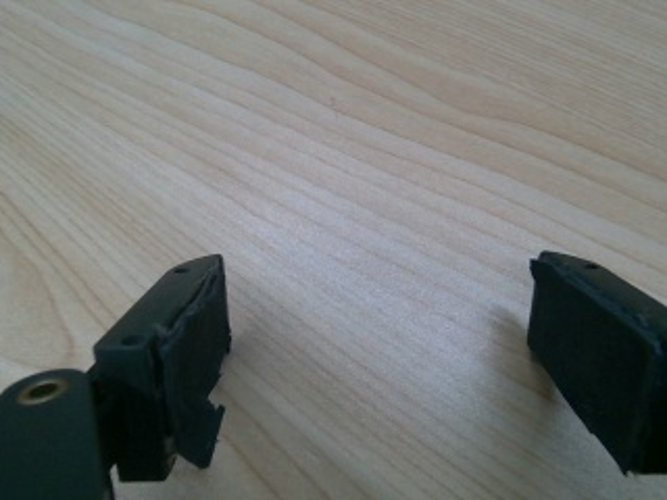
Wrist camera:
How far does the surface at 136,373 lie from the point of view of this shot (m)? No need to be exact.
0.06m
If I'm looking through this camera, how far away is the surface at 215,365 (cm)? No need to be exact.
8cm
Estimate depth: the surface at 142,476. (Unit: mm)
66mm
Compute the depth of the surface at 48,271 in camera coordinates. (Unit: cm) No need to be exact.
12cm
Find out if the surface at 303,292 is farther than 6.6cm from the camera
yes
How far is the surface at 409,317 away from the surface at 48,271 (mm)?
93mm
